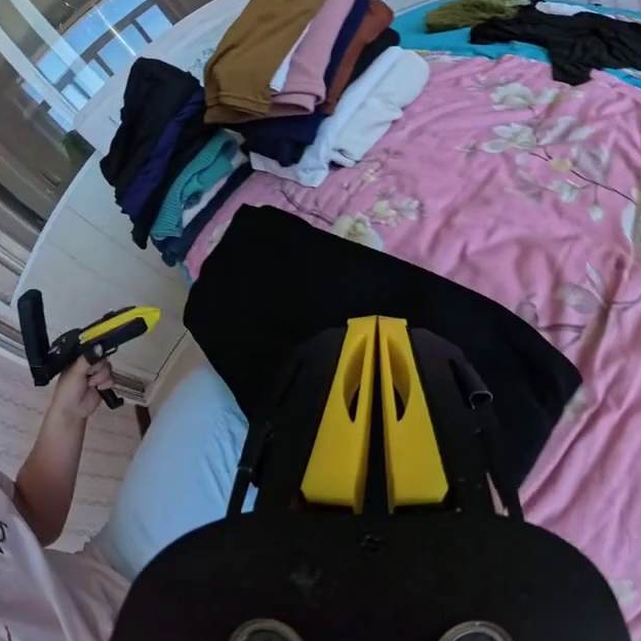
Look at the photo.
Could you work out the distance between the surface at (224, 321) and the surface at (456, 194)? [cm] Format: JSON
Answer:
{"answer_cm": 31.9}
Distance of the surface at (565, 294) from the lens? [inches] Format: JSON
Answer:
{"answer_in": 7.2}
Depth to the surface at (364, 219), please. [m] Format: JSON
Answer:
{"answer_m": 0.331}
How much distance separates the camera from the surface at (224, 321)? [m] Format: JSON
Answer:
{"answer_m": 0.357}
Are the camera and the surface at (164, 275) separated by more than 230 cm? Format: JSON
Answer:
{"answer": false}
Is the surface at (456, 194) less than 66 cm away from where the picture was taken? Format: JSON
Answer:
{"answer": true}
